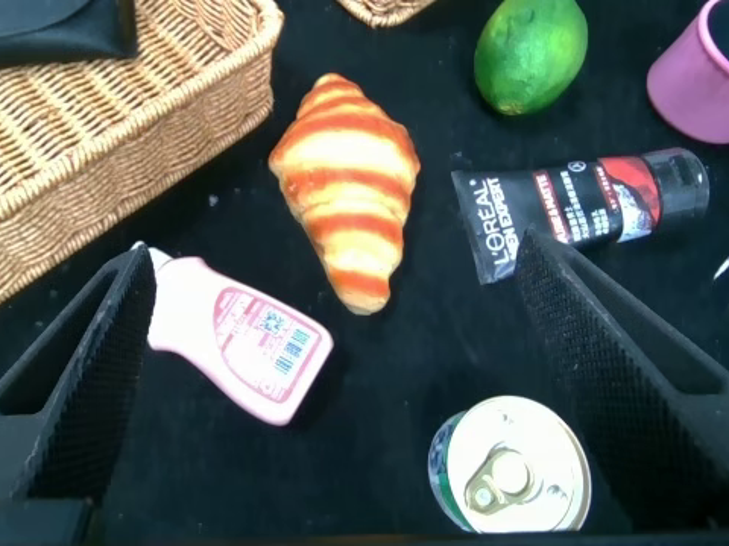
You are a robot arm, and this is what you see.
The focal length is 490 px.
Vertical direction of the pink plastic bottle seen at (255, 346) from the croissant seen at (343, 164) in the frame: down
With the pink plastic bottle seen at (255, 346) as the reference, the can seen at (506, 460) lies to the right in the picture.
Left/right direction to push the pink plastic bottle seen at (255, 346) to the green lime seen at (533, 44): right.
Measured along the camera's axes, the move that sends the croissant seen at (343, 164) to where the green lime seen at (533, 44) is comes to 12 cm right, 8 cm up and 3 cm forward.
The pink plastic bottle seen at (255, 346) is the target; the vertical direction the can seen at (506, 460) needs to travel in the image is up.
